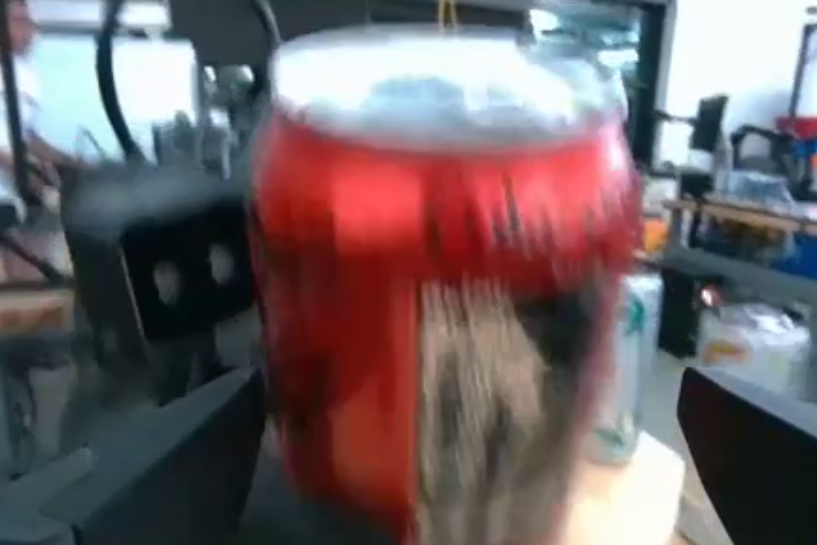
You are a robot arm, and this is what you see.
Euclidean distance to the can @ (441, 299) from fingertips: 0.035m.
